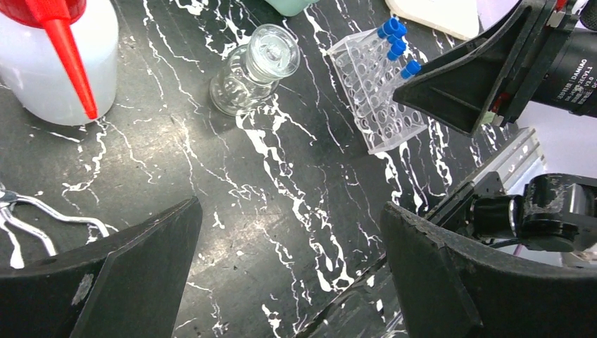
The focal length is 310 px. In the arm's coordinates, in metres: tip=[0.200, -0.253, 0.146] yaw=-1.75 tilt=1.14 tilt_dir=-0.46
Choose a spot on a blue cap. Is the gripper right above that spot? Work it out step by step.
Blue cap: pixel (391, 27)
Where the gripper would land: (209, 216)
Error right in the picture ≈ 0.133 m
Error up in the picture ≈ 0.175 m
Picture right, in the arm's axes = (cos(yaw), sin(yaw)) = (cos(-1.75), sin(-1.75)) = (-0.178, -0.984)
Picture up, in the arm's axes = (-sin(yaw), cos(yaw)) = (0.984, -0.178)
Move = error right × picture right + error up × picture up = 0.133 × (-0.178, -0.984) + 0.175 × (0.984, -0.178) = (0.149, -0.162) m
New position = tip + move = (0.200, -0.253) + (0.149, -0.162) = (0.349, -0.415) m
Length of the move = √(0.149² + (-0.162)²) = 0.220 m
Lined up (within 0.02 m)? 0.220 ≥ 0.02, so no
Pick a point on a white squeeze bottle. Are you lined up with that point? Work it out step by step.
White squeeze bottle: pixel (58, 33)
Where the gripper would land: (209, 216)
Error right in the picture ≈ -0.096 m
Error up in the picture ≈ 0.055 m
Picture right, in the arm's axes = (cos(yaw), sin(yaw)) = (cos(-1.75), sin(-1.75)) = (-0.178, -0.984)
Picture up, in the arm's axes = (-sin(yaw), cos(yaw)) = (0.984, -0.178)
Move = error right × picture right + error up × picture up = -0.096 × (-0.178, -0.984) + 0.055 × (0.984, -0.178) = (0.071, 0.085) m
New position = tip + move = (0.200, -0.253) + (0.071, 0.085) = (0.271, -0.168) m
Length of the move = √(0.071² + 0.085²) = 0.111 m
Lined up (within 0.02 m)? 0.111 ≥ 0.02, so no
